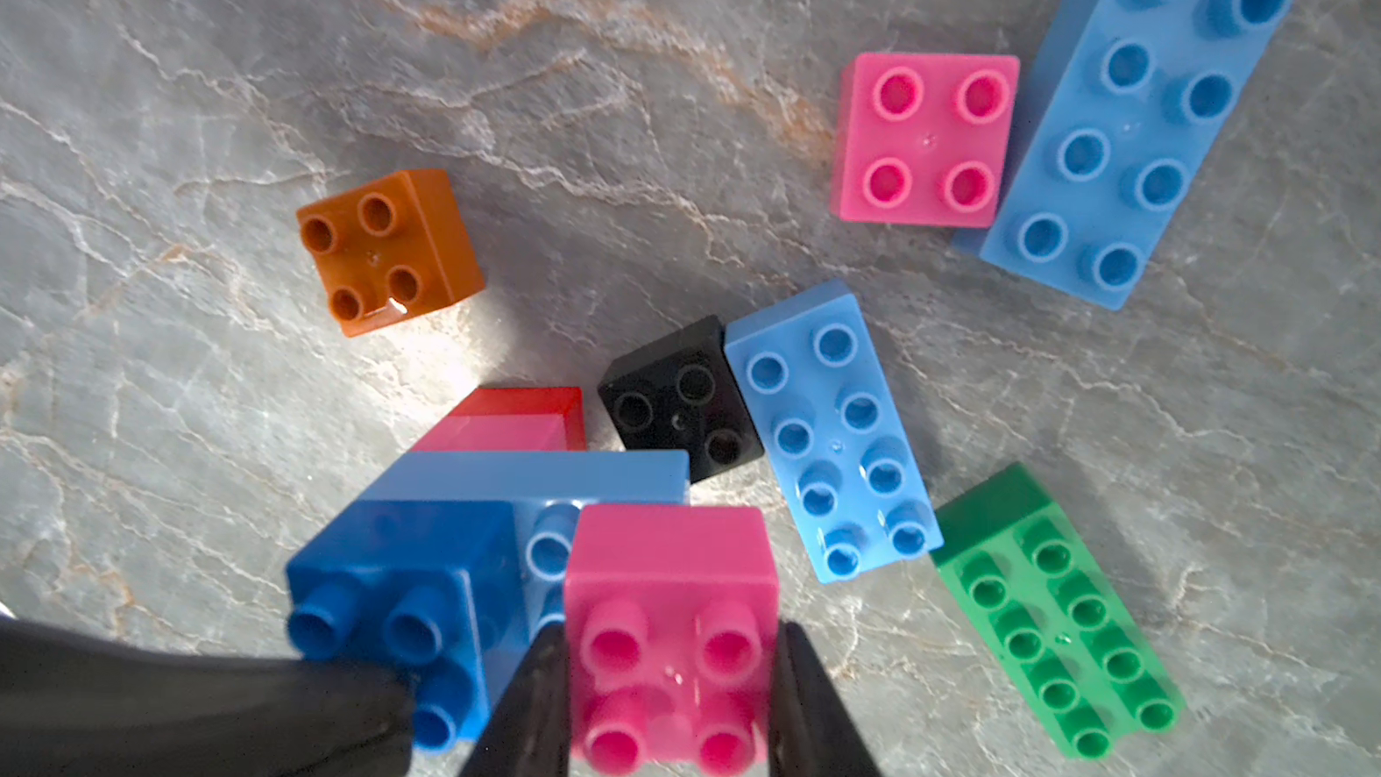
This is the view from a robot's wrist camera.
1. The pink square at <927, 108> less wide than 70 mm?
A: No
B: Yes
B
2. Can you tell me which is farther away, the light blue brick at <1172, 9> or the pink brick at <669, 590>?
A: the light blue brick
B: the pink brick
A
3. Range to the orange brick at <384, 236>?
A: 289 mm
B: 63 mm
C: 29 mm
D: 135 mm
D
